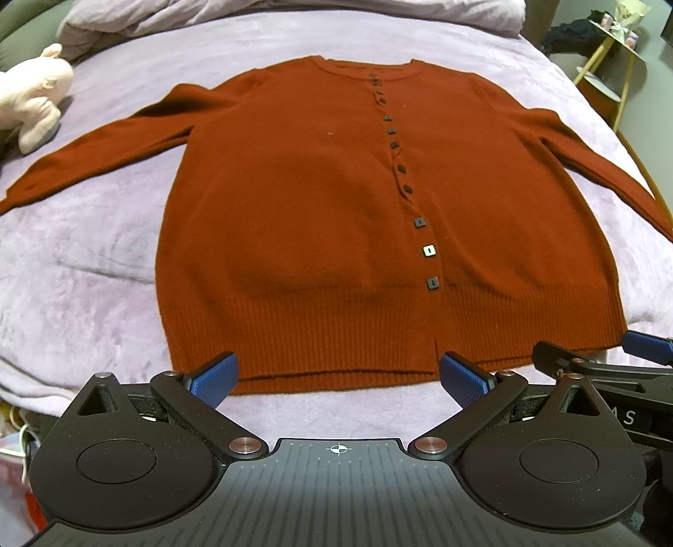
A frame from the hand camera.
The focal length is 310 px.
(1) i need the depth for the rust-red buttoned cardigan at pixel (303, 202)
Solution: 28 cm
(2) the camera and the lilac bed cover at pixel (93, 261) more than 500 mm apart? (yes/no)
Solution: No
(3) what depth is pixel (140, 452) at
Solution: 5 cm
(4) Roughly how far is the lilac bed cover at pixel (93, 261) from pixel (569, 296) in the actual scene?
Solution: 48 cm
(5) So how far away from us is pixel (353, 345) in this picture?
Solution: 24 cm
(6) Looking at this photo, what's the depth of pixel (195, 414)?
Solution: 7 cm
